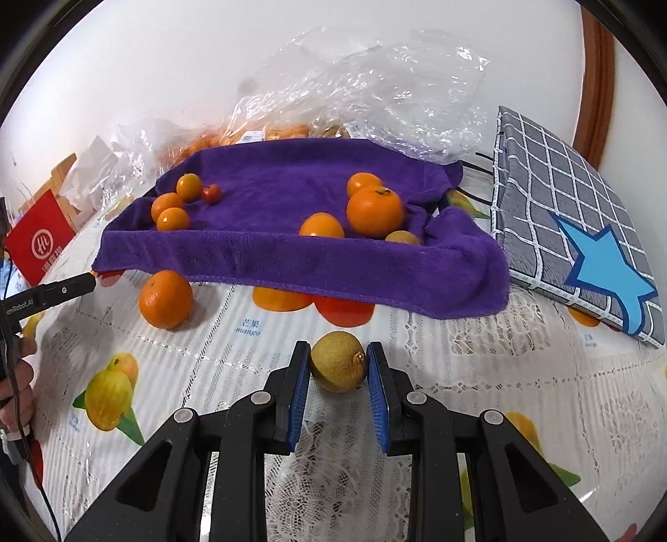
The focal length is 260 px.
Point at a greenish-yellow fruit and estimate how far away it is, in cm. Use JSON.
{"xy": [339, 358], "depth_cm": 10.6}
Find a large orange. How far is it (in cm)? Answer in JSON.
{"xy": [165, 296], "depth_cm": 13.5}
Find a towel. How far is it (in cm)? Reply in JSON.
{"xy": [244, 239], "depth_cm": 15.2}
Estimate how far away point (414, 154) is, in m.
0.243
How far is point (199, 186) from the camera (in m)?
0.254
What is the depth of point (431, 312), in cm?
14.9
